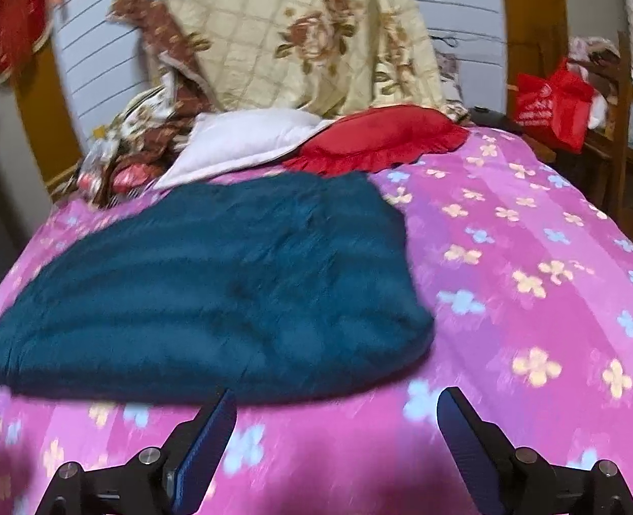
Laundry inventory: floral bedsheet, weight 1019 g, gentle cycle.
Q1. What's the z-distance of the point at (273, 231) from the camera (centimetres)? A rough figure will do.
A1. About 27 cm.

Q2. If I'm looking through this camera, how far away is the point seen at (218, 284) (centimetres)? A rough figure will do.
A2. About 23 cm.

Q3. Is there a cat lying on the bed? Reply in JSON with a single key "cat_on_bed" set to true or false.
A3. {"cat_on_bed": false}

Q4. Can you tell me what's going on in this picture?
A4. Two black gripper fingers point toward a bed with a flowery sheet, where a puffy dark blue item lies in front of a white pillow and a red one, with draped fabrics and a red bag behind.

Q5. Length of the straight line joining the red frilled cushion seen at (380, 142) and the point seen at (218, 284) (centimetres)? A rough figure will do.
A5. About 47 cm.

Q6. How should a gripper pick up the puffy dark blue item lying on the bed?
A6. Pinch a thick fold of the soft fabric firmly and lift slowly so it doesn't slip or drag the bedsheet along.

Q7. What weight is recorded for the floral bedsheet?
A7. 1019 g

